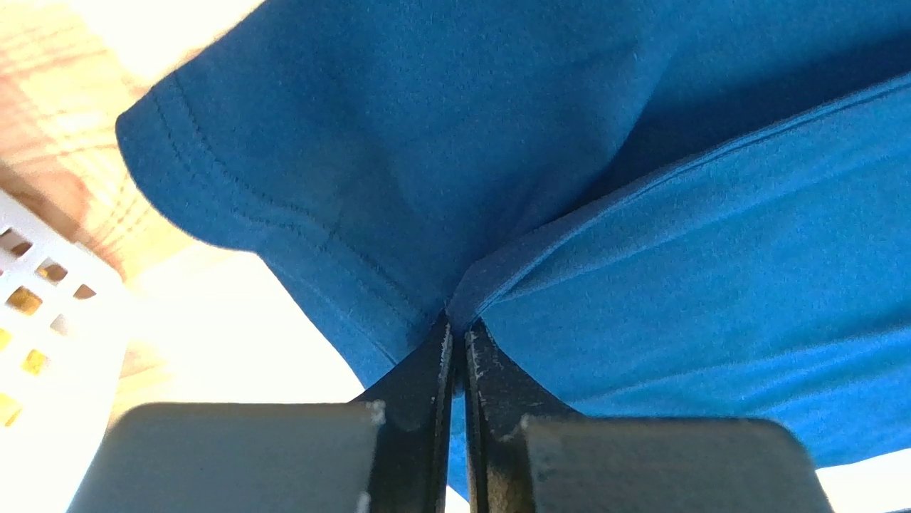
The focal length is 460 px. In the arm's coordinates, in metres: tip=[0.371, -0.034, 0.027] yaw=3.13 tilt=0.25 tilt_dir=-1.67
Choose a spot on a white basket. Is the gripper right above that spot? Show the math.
White basket: at (61, 337)
Where the gripper would land: (459, 301)
Error right in the picture ≈ -0.102 m
Error up in the picture ≈ 0.018 m (measured parallel to the ground, though from here the point appears below the landing spot)
Picture right, in the arm's axes = (cos(yaw), sin(yaw)) = (cos(3.13), sin(3.13)) = (-1.000, 0.012)
Picture up, in the arm's axes = (-sin(yaw), cos(yaw)) = (-0.012, -1.000)
Move = error right × picture right + error up × picture up = -0.102 × (-1.000, 0.012) + 0.018 × (-0.012, -1.000) = (0.102, -0.019) m
New position = tip + move = (0.371, -0.034) + (0.102, -0.019) = (0.473, -0.053) m
Distance to move = √(0.102² + (-0.019)²) = 0.104 m
Lined up (within 0.02 m)? 0.104 ≥ 0.02, so no
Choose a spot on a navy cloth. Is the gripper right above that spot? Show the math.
Navy cloth: at (606, 173)
Where the gripper would land: (459, 301)
Error right in the picture ≈ 0.042 m
Error up in the picture ≈ 0.044 m
Picture right, in the arm's axes = (cos(yaw), sin(yaw)) = (cos(3.13), sin(3.13)) = (-1.000, 0.012)
Picture up, in the arm's axes = (-sin(yaw), cos(yaw)) = (-0.012, -1.000)
Move = error right × picture right + error up × picture up = 0.042 × (-1.000, 0.012) + 0.044 × (-0.012, -1.000) = (-0.043, -0.043) m
New position = tip + move = (0.371, -0.034) + (-0.043, -0.043) = (0.328, -0.077) m
Distance to move = √((-0.043)² + (-0.043)²) = 0.061 m
Lined up (within 0.02 m)? 0.061 ≥ 0.02, so no
